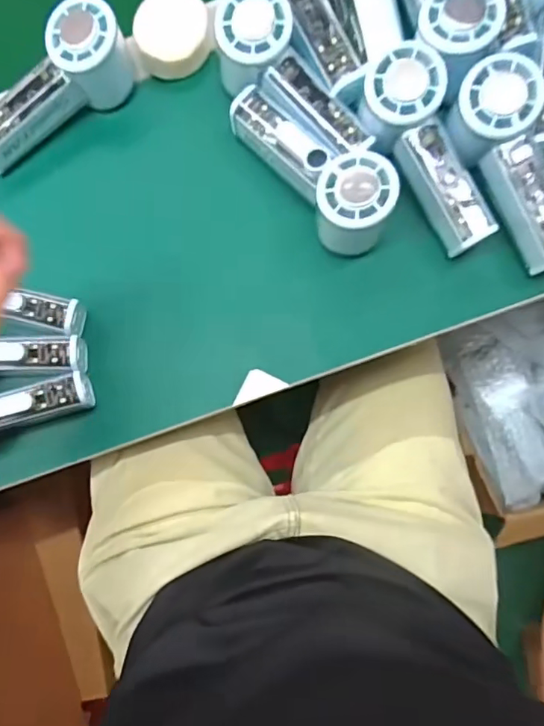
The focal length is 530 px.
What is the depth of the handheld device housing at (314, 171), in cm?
42.4
